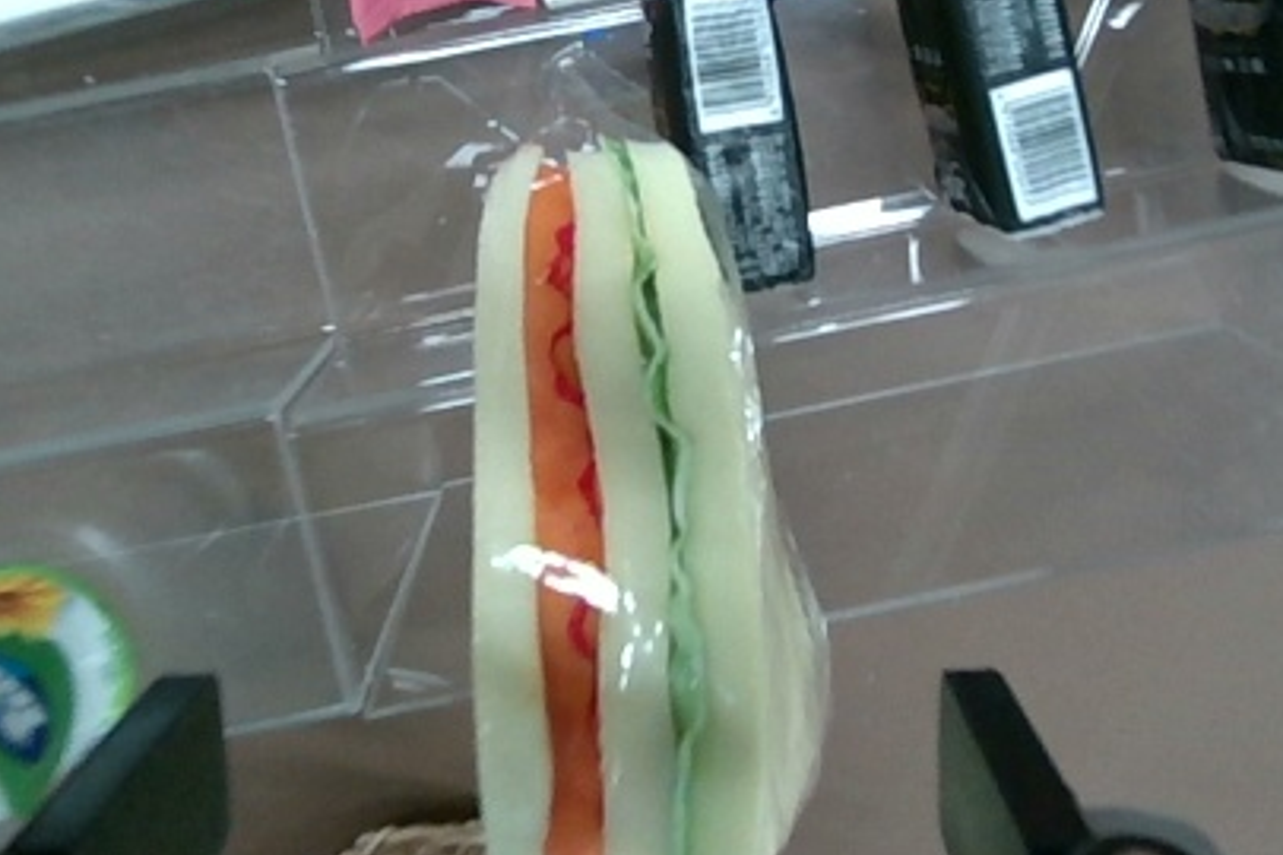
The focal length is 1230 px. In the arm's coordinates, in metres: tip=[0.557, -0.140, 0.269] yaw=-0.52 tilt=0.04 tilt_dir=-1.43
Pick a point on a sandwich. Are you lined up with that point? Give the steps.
Sandwich: at (644, 612)
Going straight down, the gripper lands at: (606, 509)
Gap right in the image: about 0.007 m
Gap up in the image: about -0.014 m
Image right, in the arm's axes = (cos(yaw), sin(yaw)) = (cos(-0.52), sin(-0.52)) = (0.868, -0.497)
Image up, in the arm's axes = (-sin(yaw), cos(yaw)) = (0.497, 0.868)
Move = gap right * image right + gap up * image up = 0.007 * (0.868, -0.497) + (-0.014) * (0.497, 0.868) = (-0.001, -0.016) m
Goal = tip + move = (0.557, -0.140) + (-0.001, -0.016) = (0.556, -0.156) m
Length of the move = sqrt((-0.001)^2 + (-0.016)^2) = 0.016 m
Lined up (within 0.02 m)? 0.016 < 0.02, so yes
